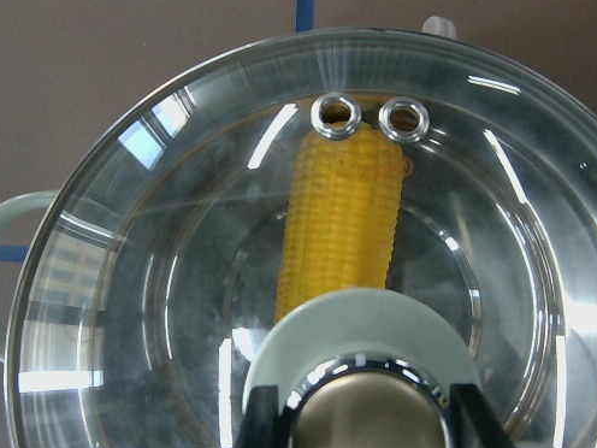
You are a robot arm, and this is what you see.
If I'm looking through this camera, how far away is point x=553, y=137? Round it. Approximately 8 in
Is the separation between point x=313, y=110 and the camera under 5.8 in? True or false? False
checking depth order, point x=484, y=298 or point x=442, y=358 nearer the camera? Point x=442, y=358
